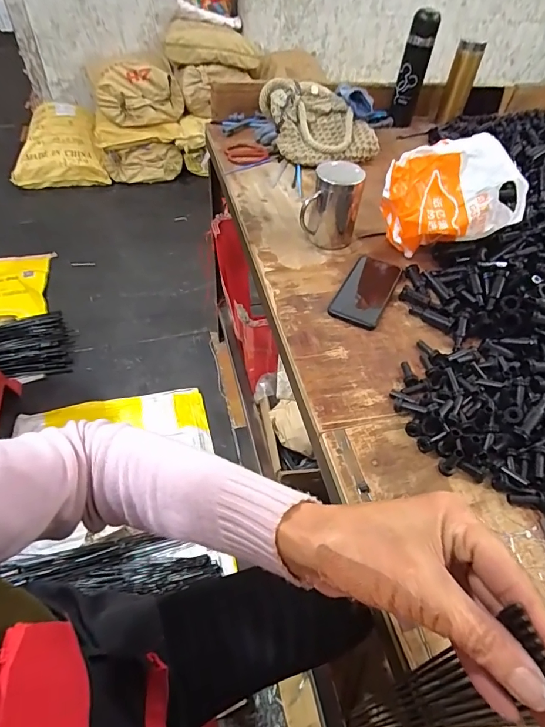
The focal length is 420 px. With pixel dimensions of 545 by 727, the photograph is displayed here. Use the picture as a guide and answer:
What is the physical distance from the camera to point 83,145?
6.710 ft

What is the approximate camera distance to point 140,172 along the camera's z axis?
2.135m

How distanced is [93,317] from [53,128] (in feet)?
3.970

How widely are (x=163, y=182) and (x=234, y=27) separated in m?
0.842

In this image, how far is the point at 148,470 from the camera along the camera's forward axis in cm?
31.7

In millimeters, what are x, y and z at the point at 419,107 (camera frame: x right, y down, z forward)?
(385, -669, 1103)

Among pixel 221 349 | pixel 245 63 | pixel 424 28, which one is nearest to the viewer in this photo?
pixel 424 28

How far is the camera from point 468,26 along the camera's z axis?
216.4cm

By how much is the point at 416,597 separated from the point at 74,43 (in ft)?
9.392

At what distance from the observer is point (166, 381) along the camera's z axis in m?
1.392

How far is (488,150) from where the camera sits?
0.618 meters

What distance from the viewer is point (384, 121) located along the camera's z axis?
108.8 cm

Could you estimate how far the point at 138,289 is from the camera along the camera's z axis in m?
1.667

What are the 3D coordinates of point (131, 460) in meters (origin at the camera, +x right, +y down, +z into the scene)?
(-0.109, 0.075, 0.327)

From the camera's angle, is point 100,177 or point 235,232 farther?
point 100,177

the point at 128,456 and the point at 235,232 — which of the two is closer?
the point at 128,456

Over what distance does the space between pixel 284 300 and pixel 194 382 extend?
815mm

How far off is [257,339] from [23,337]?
88.3cm

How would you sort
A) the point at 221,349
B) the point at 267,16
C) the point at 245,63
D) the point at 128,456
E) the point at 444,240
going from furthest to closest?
the point at 267,16 > the point at 245,63 > the point at 221,349 > the point at 444,240 > the point at 128,456

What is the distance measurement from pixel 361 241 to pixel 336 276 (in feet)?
0.373

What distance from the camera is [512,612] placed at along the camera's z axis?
7.43 inches

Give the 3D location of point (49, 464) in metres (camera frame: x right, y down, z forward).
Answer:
(-0.168, 0.076, 0.318)
